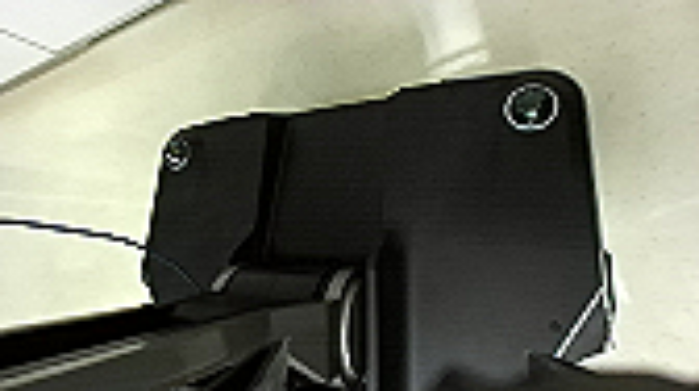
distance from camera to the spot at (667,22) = 25.1 in
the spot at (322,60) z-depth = 35.1 in
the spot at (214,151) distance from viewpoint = 24.5 in
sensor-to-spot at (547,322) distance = 15.4 in
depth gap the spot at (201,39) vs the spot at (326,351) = 27.3 in
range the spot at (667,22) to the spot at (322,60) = 25.8 in
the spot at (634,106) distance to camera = 24.6 in
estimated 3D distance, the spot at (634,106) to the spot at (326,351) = 25.1 in
